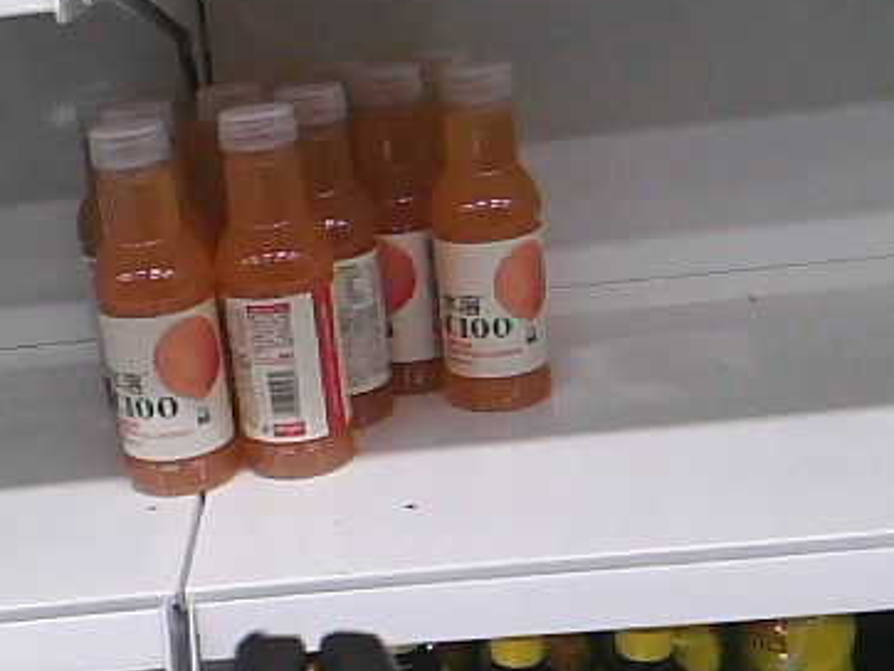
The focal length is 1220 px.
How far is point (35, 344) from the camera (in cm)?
88.3
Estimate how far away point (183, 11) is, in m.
0.797
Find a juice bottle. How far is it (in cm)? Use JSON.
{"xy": [487, 196], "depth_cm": 68.4}
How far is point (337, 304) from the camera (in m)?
0.674
